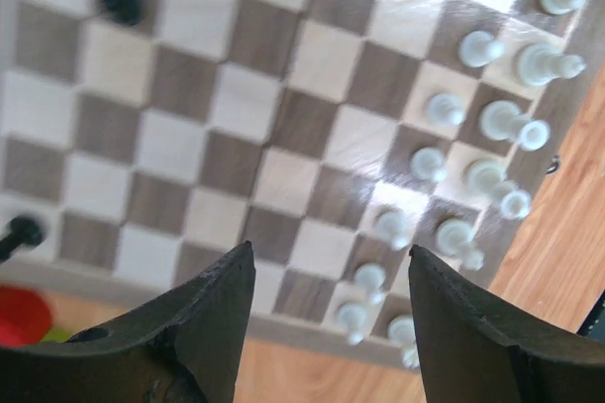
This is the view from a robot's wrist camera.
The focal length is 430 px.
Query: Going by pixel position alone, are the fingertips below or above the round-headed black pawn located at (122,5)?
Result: Below.
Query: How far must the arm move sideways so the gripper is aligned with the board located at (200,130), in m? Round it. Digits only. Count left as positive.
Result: +0.06
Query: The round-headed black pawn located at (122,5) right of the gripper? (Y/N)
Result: N.
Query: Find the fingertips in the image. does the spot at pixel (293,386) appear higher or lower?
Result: Lower.
